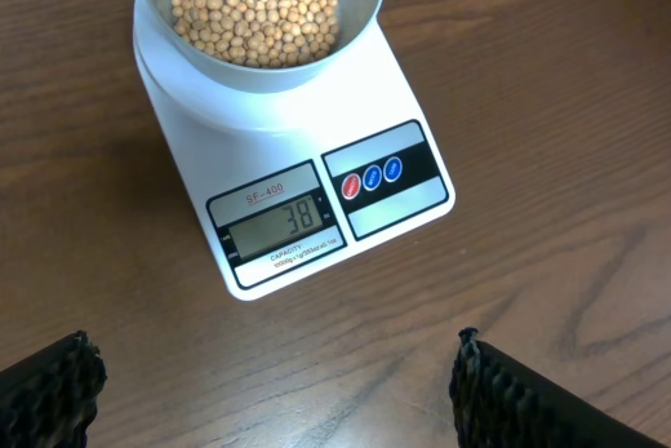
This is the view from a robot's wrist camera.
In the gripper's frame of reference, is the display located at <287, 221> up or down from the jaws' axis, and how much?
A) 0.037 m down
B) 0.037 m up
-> A
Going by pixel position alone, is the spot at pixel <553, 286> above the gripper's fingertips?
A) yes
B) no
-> A
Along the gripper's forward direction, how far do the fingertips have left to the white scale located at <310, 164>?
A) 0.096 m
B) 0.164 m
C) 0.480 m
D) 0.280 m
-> B
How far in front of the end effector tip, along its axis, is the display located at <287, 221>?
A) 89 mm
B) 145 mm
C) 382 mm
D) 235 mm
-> B
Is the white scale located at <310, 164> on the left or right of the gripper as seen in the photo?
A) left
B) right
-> B
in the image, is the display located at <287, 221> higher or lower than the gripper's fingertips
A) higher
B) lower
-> A
